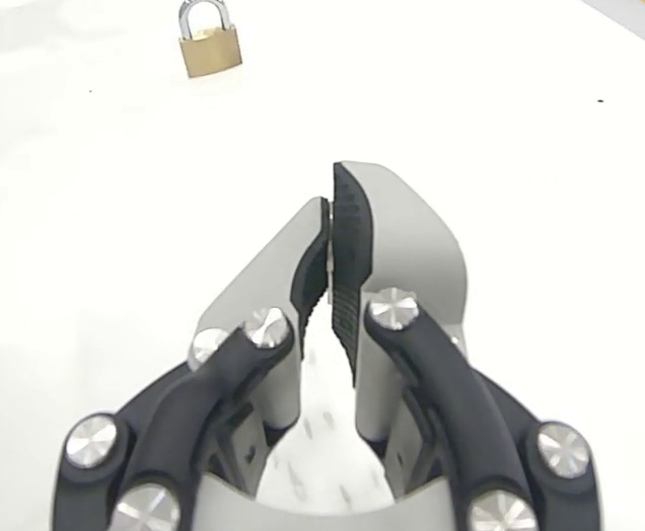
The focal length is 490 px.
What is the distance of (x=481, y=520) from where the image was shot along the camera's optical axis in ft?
0.214

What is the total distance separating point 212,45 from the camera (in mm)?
353

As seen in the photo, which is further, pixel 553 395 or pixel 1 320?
pixel 1 320

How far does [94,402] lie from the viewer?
0.758ft

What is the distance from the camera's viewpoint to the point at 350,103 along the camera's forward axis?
343 millimetres

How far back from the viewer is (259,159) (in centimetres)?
31.5

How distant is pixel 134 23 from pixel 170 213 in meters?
0.242

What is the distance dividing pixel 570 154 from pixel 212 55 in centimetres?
26.8

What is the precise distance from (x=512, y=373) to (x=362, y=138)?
17.3 cm

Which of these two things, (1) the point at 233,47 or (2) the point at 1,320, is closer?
(2) the point at 1,320

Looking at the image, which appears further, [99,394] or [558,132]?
[558,132]

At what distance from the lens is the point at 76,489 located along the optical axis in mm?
68

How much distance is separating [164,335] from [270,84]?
0.211 m

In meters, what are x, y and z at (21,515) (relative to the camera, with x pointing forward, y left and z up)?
(0.206, 0.124, -0.104)

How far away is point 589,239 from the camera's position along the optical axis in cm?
27.5

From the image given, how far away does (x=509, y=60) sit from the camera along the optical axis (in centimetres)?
36.8

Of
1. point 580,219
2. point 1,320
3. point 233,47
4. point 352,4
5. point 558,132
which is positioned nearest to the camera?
point 1,320

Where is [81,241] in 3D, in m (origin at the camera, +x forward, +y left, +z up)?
(0.283, 0.141, 0.014)

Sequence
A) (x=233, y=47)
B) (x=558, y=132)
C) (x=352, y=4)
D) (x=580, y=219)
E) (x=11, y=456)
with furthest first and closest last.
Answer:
(x=352, y=4) → (x=233, y=47) → (x=558, y=132) → (x=580, y=219) → (x=11, y=456)

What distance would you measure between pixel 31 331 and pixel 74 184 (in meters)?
0.105

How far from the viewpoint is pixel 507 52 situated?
0.374 m

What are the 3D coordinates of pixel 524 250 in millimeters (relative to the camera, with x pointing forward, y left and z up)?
(272, -113, 9)

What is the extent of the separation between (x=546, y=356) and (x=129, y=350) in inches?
7.92
